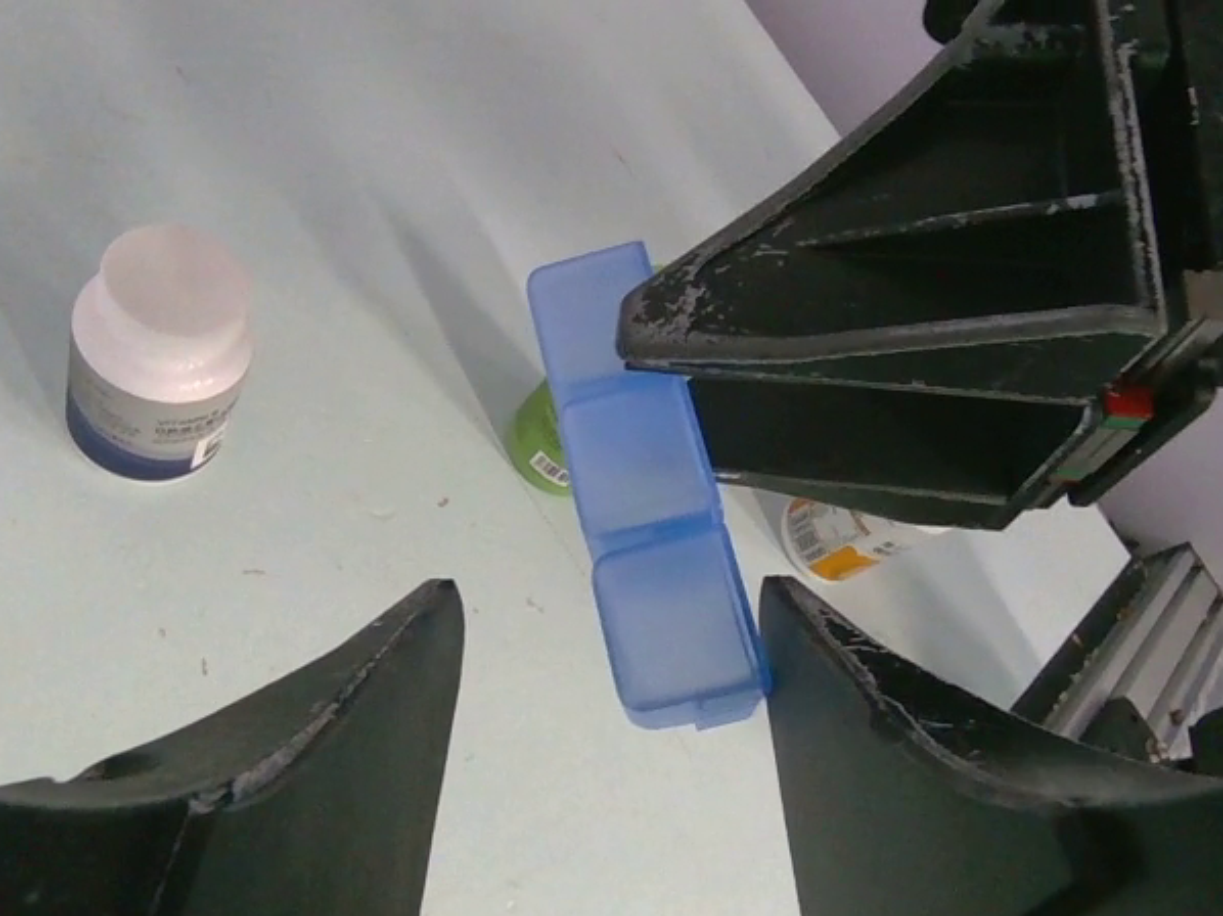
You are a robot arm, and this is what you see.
Operator: I'm curious how wide the translucent blue pill box is.
Robot: 23 mm.
Operator: Estimate how far from the lens the white pill bottle located at (160, 352) is.
Robot: 248 mm.
Operator: Could you tell me how far apart the translucent blue pill box located at (665, 577) and the white pill bottle located at (160, 352) really are?
Robot: 183 mm.
